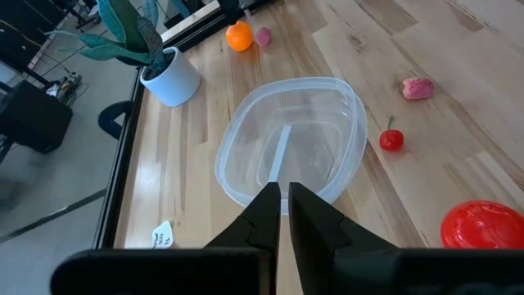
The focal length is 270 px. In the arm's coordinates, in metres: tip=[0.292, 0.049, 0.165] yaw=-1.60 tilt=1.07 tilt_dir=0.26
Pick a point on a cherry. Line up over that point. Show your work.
Cherry: pixel (391, 140)
Where the gripper would land: (367, 276)
Offset right in the picture: about 0.054 m
Offset up in the picture: about 0.121 m
Picture right, in the arm's axes = (cos(yaw), sin(yaw)) = (cos(-1.60), sin(-1.60)) = (-0.029, -1.000)
Picture up, in the arm's axes = (-sin(yaw), cos(yaw)) = (1.000, -0.029)
Move = offset right * picture right + offset up * picture up = 0.054 * (-0.029, -1.000) + 0.121 * (1.000, -0.029) = (0.119, -0.058) m
Target = tip + move = (0.292, 0.049) + (0.119, -0.058) = (0.411, -0.009) m
Length of the move = sqrt(0.119^2 + (-0.058)^2) = 0.132 m
Lined up before the move (within 0.02 m)? 0.132 >= 0.02, so no
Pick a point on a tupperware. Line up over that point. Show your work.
Tupperware: pixel (291, 140)
Where the gripper would land: (367, 276)
Offset right in the picture: about -0.058 m
Offset up in the picture: about 0.169 m
Picture right, in the arm's axes = (cos(yaw), sin(yaw)) = (cos(-1.60), sin(-1.60)) = (-0.029, -1.000)
Picture up, in the arm's axes = (-sin(yaw), cos(yaw)) = (1.000, -0.029)
Move = offset right * picture right + offset up * picture up = -0.058 * (-0.029, -1.000) + 0.169 * (1.000, -0.029) = (0.171, 0.053) m
Target = tip + move = (0.292, 0.049) + (0.171, 0.053) = (0.463, 0.102) m
Length of the move = sqrt(0.171^2 + 0.053^2) = 0.179 m
Lined up before the move (within 0.02 m)? 0.179 >= 0.02, so no
